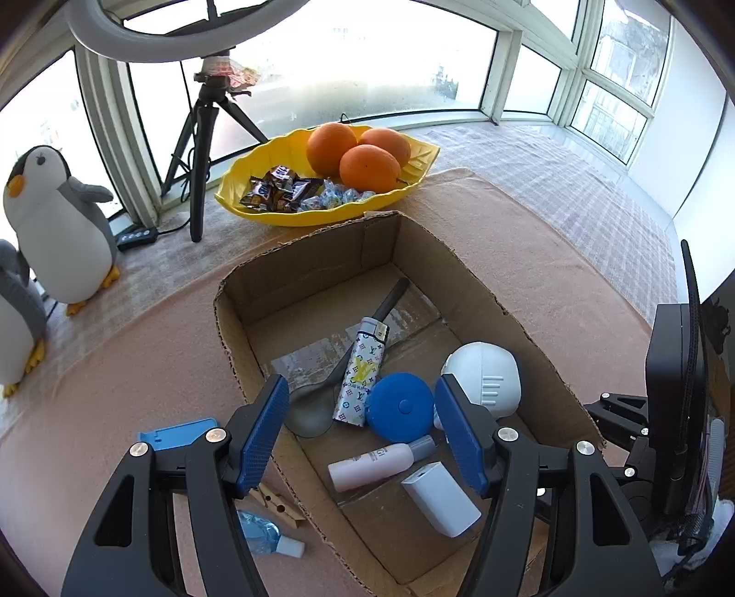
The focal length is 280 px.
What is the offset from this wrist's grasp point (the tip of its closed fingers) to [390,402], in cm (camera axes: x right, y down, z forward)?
(1.9, 2.9, 4.9)

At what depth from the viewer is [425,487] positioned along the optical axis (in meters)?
0.133

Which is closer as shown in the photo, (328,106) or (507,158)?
(328,106)

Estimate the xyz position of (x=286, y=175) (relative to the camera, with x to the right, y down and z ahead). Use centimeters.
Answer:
(-9.1, -15.9, 31.0)

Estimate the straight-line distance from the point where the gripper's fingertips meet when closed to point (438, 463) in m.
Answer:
0.074

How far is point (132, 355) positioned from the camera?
20.3cm

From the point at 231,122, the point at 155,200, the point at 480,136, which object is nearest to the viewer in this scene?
the point at 155,200

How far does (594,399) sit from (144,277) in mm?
509

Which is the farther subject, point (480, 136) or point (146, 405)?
point (480, 136)

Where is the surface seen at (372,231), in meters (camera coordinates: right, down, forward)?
(0.009, -0.062, 0.231)

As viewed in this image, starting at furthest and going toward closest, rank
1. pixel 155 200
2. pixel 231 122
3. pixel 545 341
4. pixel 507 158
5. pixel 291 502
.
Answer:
pixel 507 158 → pixel 231 122 → pixel 155 200 → pixel 545 341 → pixel 291 502

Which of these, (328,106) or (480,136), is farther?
(480,136)

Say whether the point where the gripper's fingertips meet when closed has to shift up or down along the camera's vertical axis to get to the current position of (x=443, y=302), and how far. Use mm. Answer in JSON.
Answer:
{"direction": "up", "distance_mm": 37}

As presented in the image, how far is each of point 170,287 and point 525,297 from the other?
38.2 cm

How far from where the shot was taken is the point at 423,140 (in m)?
0.492

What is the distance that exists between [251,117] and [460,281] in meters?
0.394

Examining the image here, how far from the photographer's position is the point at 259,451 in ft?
0.248

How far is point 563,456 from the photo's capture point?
0.203ft

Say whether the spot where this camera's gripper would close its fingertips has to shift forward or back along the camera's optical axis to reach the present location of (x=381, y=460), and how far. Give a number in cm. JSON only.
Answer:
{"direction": "forward", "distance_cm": 2.7}

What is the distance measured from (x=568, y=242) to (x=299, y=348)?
0.400 m

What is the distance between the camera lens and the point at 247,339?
21.5cm

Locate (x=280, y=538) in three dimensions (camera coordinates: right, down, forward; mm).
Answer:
(-53, 152, 132)

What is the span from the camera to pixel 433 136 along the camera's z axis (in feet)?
1.673

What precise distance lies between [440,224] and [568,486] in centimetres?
31.4

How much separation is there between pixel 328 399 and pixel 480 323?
128mm

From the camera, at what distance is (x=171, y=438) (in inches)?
6.53

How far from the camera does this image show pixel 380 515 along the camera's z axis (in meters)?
0.148
